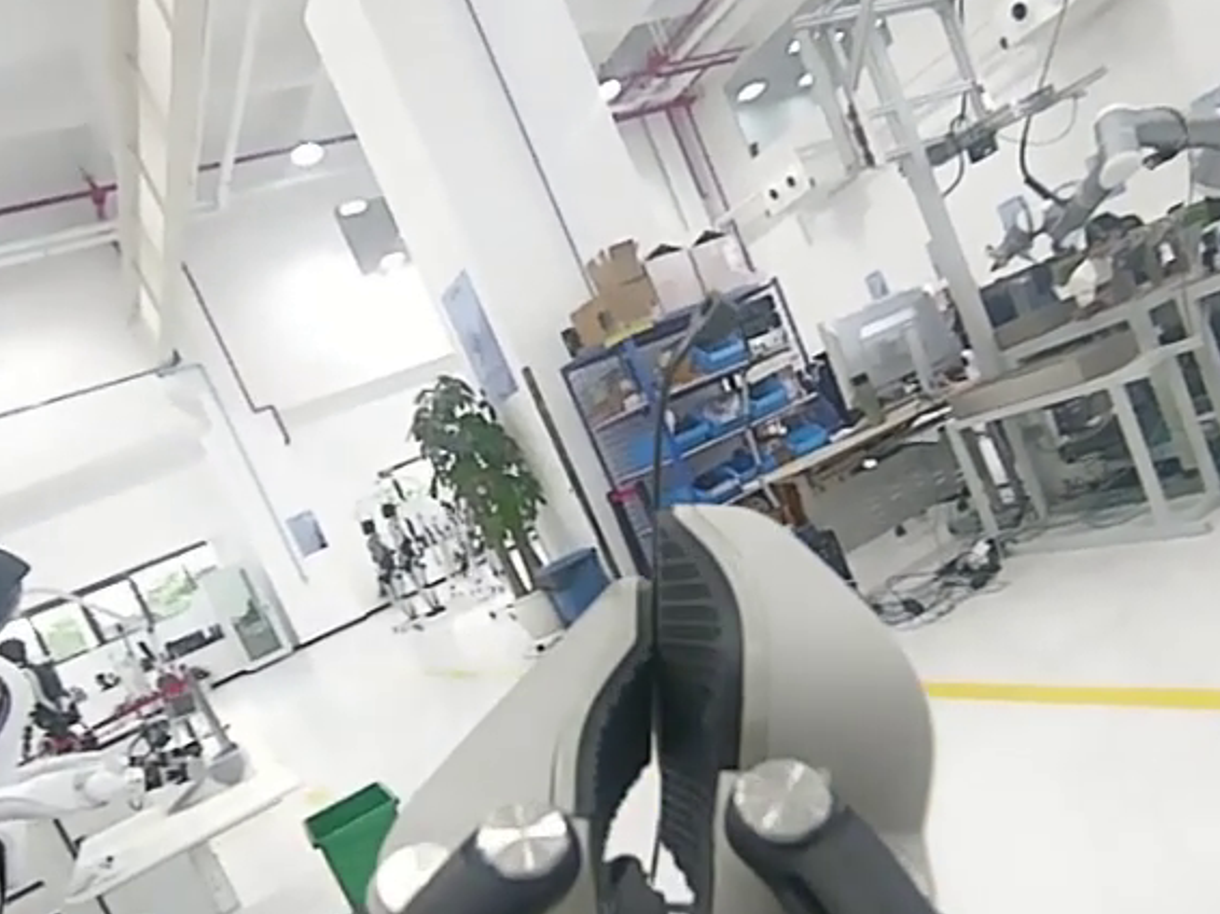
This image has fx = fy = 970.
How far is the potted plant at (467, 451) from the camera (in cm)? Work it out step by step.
True size ≈ 107.2 cm
Endpoints: (428, 388), (533, 556)
Size in the image = √((533 - 428)² + (556 - 388)²) = 198 px
Depth = focal length × true size / size in the image = 970 × 107.2 / 198 = 525.2 cm
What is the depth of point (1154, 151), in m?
3.246
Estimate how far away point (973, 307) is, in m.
4.240
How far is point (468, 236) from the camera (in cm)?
429.1
